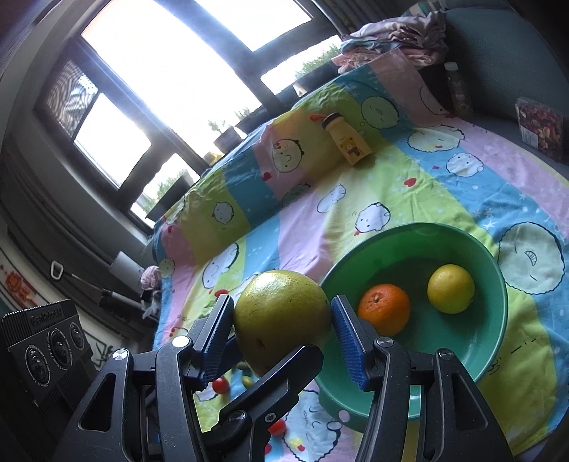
Q1. Am I right that the large round yellow-green pomelo at x=283, y=316 is closer to the camera than the smooth yellow lemon-like citrus at x=451, y=289, or not? Yes or no?
A1. Yes

Q2. Depth to the round orange mandarin at x=384, y=308, please. Measure in m. Round it.
A2. 0.20 m

Q3. Say how far the large round yellow-green pomelo at x=283, y=316 is from the spot at pixel x=405, y=73. Measure in m. Round it.
A3. 0.66 m

Q4. Which one's further back, the spot at pixel x=141, y=248 or the spot at pixel x=305, y=374?
A4. The spot at pixel x=141, y=248

Q5. Given 0.3 m, is the spot at pixel x=341, y=403 nearer the camera than that? Yes or no?
A5. Yes

